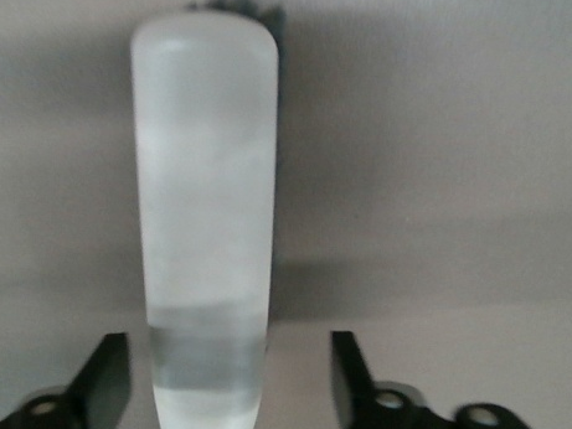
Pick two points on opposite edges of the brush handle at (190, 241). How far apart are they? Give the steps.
Physical size: about 4.1 cm
Edge pixels: (142, 241), (272, 241)
Apparent size = 272 - 142 = 130 px
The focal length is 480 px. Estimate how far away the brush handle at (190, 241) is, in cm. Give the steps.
Depth = focal length * physical size / apparent size = 480 * 4.1 / 130 = 15.1 cm
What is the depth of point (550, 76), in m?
0.16
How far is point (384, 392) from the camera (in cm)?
11.5
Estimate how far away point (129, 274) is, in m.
0.20
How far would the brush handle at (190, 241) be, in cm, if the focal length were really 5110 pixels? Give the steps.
Depth = focal length * physical size / apparent size = 5110 * 4.1 / 130 = 161.2 cm
